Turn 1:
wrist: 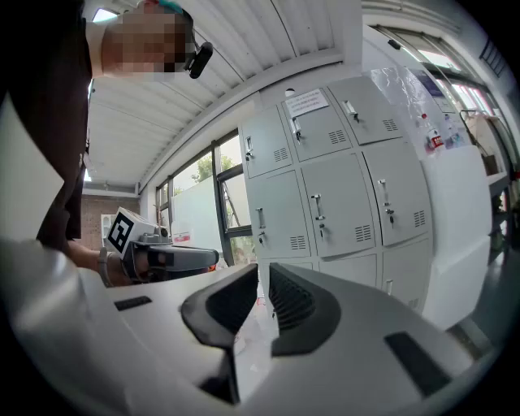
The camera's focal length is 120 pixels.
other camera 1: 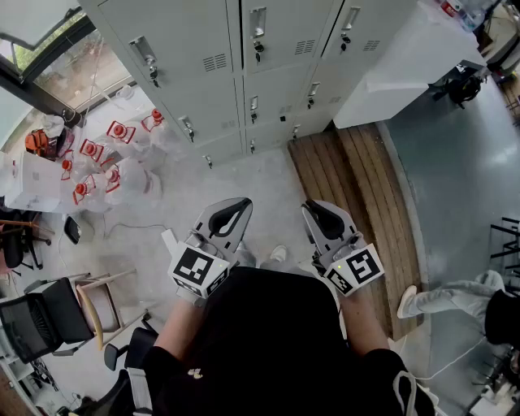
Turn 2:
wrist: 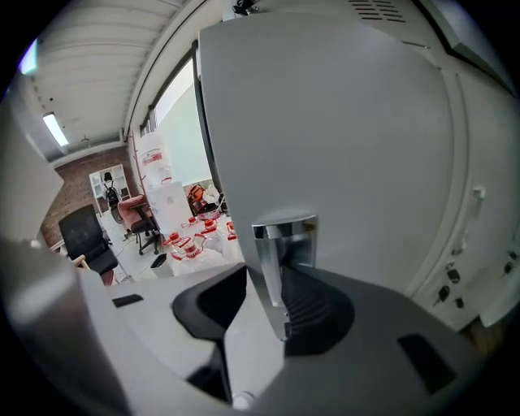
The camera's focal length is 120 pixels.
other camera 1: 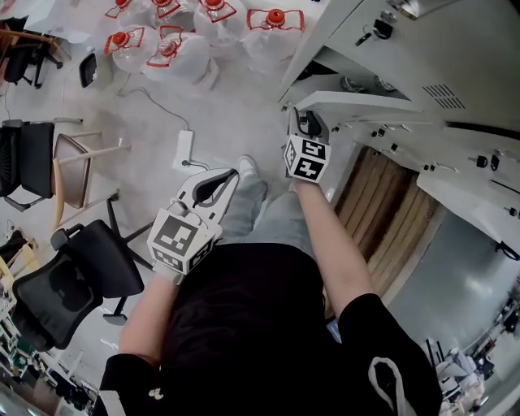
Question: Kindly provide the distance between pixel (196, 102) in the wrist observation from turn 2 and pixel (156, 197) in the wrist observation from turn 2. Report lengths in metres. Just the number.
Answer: 1.10

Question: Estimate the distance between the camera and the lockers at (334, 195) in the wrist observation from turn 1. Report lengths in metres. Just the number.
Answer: 0.49

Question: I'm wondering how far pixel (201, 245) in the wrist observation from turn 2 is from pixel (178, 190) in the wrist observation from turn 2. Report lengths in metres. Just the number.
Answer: 0.70

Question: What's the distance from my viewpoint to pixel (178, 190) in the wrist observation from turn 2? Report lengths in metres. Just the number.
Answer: 1.02

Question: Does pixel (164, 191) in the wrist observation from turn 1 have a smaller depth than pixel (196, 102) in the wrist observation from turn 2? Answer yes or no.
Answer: no

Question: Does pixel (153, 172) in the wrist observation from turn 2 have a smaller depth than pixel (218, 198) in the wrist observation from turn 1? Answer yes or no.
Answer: yes

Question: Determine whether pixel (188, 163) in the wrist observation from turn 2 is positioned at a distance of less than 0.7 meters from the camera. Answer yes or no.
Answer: no

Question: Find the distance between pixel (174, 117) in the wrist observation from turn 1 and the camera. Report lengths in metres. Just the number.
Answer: 1.59

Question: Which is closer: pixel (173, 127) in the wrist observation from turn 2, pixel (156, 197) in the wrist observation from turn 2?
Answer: pixel (156, 197) in the wrist observation from turn 2

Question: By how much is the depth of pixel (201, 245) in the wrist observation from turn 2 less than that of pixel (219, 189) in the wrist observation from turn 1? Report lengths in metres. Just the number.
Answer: 1.25

